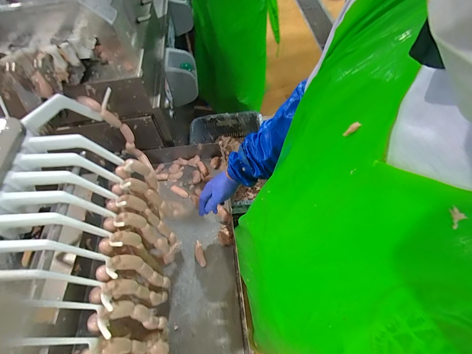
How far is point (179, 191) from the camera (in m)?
0.815
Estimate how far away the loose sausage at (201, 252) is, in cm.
70.1
